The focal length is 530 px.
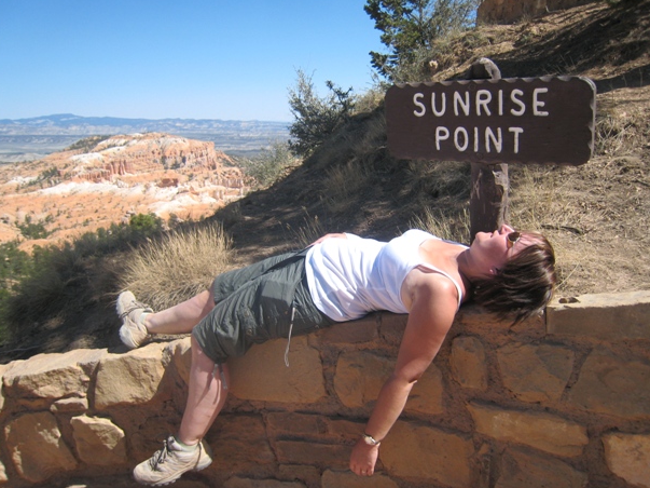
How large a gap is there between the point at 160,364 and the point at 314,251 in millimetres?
982

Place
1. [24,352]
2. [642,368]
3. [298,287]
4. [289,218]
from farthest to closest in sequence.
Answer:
1. [289,218]
2. [24,352]
3. [298,287]
4. [642,368]

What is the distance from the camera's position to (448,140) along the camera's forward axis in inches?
87.8

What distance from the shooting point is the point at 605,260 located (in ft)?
8.35

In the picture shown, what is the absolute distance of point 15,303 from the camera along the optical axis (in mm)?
4940

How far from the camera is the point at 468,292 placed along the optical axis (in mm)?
2003

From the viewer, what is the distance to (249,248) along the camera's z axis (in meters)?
4.95

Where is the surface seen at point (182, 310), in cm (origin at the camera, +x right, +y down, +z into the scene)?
(-69, 32, 258)

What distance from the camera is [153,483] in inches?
89.0

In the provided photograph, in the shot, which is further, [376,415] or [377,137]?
[377,137]

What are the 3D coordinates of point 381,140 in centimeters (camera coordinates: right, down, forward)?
(70, -128, 658)

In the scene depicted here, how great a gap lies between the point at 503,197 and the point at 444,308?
0.88m

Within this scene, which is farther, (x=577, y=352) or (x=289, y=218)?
(x=289, y=218)

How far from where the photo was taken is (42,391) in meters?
2.73

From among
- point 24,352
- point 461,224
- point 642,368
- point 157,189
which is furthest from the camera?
point 157,189

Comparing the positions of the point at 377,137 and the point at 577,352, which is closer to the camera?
the point at 577,352

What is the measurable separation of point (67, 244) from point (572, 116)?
6087 millimetres

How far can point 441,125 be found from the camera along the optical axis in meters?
2.24

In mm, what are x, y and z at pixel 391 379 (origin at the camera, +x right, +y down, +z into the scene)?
(238, 481, 1870)

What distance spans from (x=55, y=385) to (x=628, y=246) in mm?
3024

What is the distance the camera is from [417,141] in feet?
7.61

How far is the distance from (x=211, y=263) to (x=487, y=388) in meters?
2.68

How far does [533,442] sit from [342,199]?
12.4ft
